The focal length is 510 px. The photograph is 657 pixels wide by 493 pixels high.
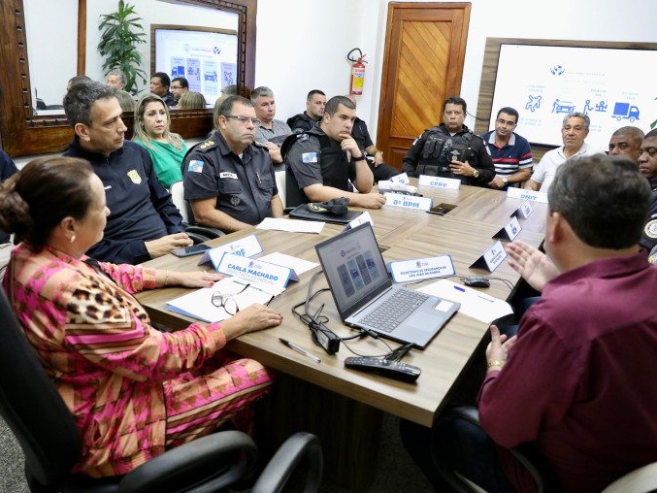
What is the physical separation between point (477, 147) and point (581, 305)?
3.63 meters

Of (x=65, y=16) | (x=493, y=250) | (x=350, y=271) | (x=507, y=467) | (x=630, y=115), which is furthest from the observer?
(x=630, y=115)

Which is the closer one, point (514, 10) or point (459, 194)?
point (459, 194)

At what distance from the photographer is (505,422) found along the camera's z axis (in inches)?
41.3

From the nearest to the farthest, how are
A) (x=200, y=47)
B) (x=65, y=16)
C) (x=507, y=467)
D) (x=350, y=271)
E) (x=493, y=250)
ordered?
(x=507, y=467), (x=350, y=271), (x=493, y=250), (x=65, y=16), (x=200, y=47)

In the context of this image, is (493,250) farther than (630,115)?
No

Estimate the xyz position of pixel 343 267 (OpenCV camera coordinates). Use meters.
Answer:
(0.04, 0.06, 1.50)

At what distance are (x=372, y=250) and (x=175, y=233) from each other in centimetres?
125

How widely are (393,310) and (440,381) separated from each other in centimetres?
37

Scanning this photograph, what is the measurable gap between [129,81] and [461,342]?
3.14 meters

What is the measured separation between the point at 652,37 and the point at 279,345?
17.7ft

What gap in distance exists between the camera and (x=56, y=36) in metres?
2.98

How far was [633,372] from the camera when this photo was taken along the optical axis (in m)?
0.95

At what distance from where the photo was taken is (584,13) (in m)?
5.15

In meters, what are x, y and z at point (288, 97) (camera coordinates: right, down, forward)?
(-0.41, -1.54, 5.22)

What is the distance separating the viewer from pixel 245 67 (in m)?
4.54

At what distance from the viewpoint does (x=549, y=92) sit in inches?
213

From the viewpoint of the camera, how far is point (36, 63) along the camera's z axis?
2.87 metres

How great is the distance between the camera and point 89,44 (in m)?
3.22

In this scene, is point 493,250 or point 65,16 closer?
point 493,250

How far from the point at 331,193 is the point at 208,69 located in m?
1.97

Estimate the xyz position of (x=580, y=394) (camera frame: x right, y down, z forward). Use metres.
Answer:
(0.48, 0.28, 0.96)

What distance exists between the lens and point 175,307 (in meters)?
1.49
